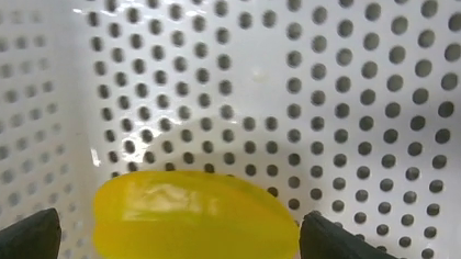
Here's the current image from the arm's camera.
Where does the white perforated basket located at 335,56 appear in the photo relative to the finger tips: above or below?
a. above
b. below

a

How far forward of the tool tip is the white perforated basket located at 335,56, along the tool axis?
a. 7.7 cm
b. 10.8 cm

a

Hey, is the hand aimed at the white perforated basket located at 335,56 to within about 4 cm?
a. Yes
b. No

b

